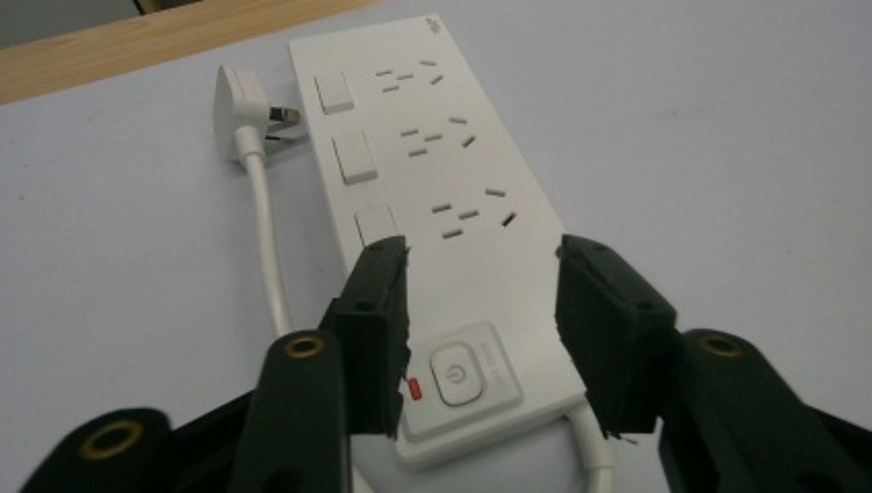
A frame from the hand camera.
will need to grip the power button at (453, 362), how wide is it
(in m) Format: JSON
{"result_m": 0.014}
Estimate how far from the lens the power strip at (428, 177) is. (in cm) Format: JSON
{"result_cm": 18.7}
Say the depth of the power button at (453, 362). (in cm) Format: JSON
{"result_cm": 14.3}
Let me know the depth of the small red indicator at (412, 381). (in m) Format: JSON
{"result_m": 0.140}
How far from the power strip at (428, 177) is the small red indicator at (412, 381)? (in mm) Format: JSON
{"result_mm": 86}
